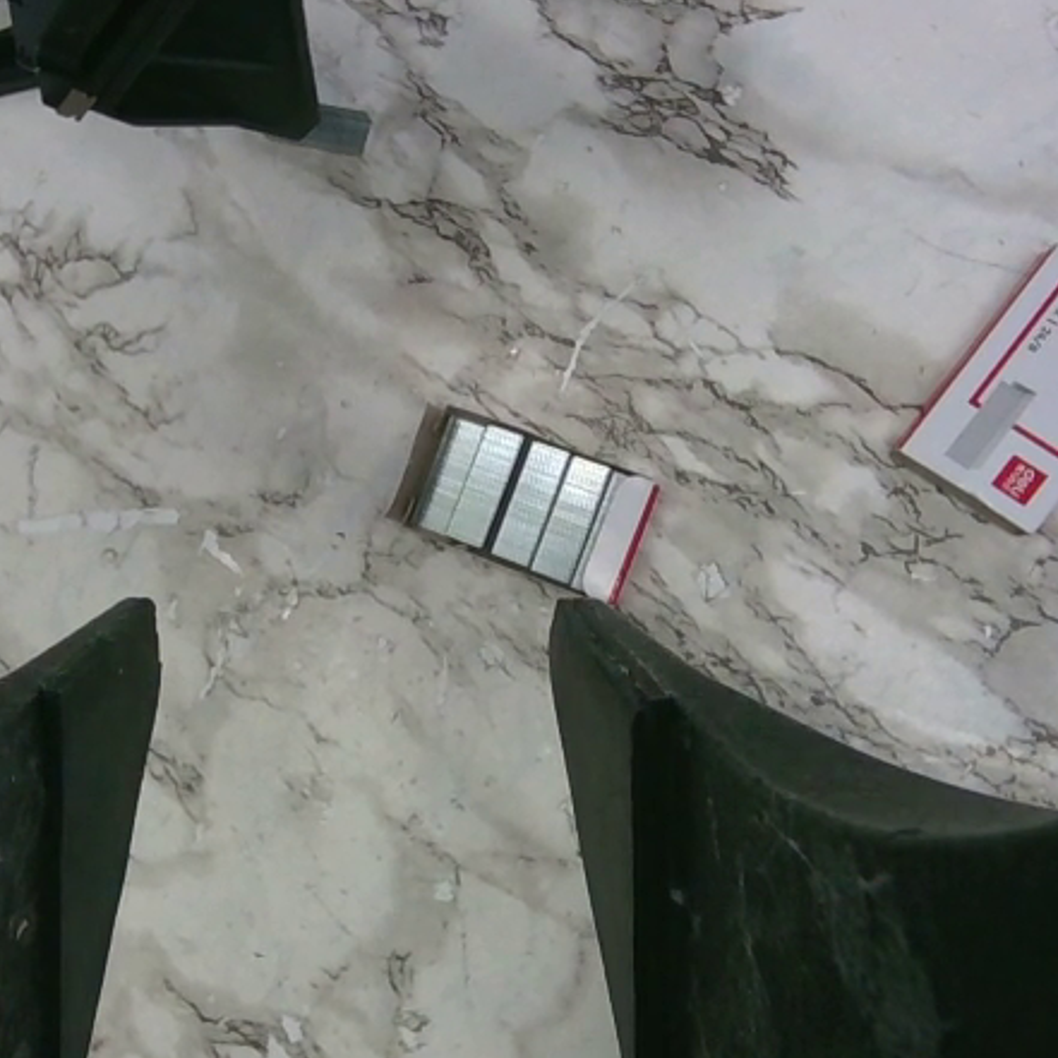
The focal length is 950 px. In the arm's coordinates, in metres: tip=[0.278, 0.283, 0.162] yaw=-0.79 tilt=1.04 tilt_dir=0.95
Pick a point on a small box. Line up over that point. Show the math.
Small box: pixel (1008, 433)
Where the gripper would land: (497, 619)
Error right in the image ≈ 0.140 m
Error up in the image ≈ 0.047 m
Image right, in the arm's axes = (cos(yaw), sin(yaw)) = (cos(-0.79), sin(-0.79)) = (0.704, -0.710)
Image up, in the arm's axes = (-sin(yaw), cos(yaw)) = (0.710, 0.704)
Move = error right * image right + error up * image up = 0.140 * (0.704, -0.710) + 0.047 * (0.710, 0.704) = (0.132, -0.066) m
Goal = tip + move = (0.278, 0.283) + (0.132, -0.066) = (0.410, 0.217) m
Length of the move = sqrt(0.132^2 + (-0.066)^2) = 0.148 m
Lined up already (within 0.02 m)? 0.148 >= 0.02, so no
